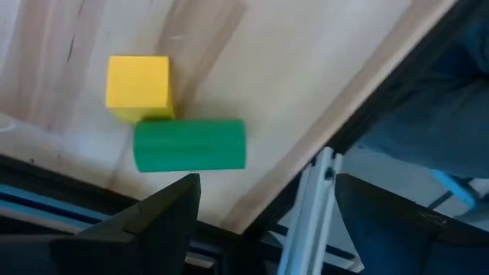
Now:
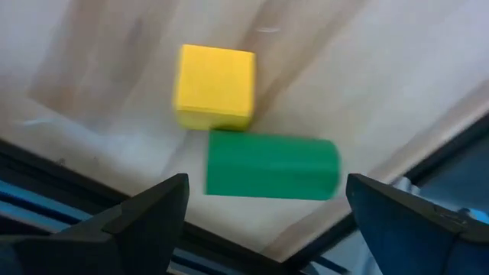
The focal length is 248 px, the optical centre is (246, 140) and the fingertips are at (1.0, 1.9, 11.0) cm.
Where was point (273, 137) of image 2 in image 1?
[191, 122]
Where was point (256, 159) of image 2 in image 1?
[175, 139]
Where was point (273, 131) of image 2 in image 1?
[201, 117]
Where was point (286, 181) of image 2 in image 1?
[202, 155]
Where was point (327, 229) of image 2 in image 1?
[271, 200]
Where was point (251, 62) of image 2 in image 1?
[167, 64]
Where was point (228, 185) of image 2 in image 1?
[156, 162]
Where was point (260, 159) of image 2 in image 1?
[178, 138]
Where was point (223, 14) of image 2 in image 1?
[138, 29]
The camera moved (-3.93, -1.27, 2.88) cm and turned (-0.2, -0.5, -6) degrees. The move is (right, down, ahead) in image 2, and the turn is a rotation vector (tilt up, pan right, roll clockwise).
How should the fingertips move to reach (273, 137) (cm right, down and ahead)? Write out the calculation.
Same point in image 1: (191, 122)
Lens distortion: small
Without the rotation = (191, 122) rotated by (0.2, 0.5, 6) degrees = (195, 116)
Disparity in x = 195 - 273 = -78 px
Pixels from centre = 195 - 246 = -51 px
Depth = (focal length · move right - pixels from centre · move ahead) / disparity = (248 · (-3.93) - (-51) · 2.88) / (-78) = (-974.64 - (-146.88)) / (-78) = -827.76 / (-78) = 10.6 cm
Right of the camera = (x - centre x) · depth / focal length = (273 - 246) · 10.6 / 248 = 1.2 cm
Down from the camera = (y - centre y) · depth / focal length = (137 - 140) · 10.6 / 248 = -0.1 cm
From the fingertips = (right, down, depth) - fingertips = (1.2, -0.1, 10.6) - (1.0, 1.9, 11.0) = (0.2, -2.0, -0.4) cm
Between the fingers? no
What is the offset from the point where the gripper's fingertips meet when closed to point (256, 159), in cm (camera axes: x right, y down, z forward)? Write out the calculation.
Same point in image 1: (175, 139)
Lens distortion: small
Without the rotation = (175, 139) rotated by (0.2, 0.5, 6) degrees = (178, 131)
Disparity in x = 178 - 256 = -78 px
Pixels from centre = 178 - 246 = -68 px
Depth = (focal length · move right - pixels from centre · move ahead) / disparity = (248 · (-3.93) - (-68) · 2.88) / (-78) = (-974.64 - (-195.84)) / (-78) = -778.8 / (-78) = 10.0 cm
Right of the camera = (x - centre x) · depth / focal length = (256 - 246) · 10.0 / 248 = 0.4 cm
Down from the camera = (y - centre y) · depth / focal length = (159 - 140) · 10.0 / 248 = 0.8 cm
From the fingertips = (right, down, depth) - fingertips = (0.4, 0.8, 10.0) - (1.0, 1.9, 11.0) = (-0.6, -1.1, -1.0) cm
Between the fingers? maybe
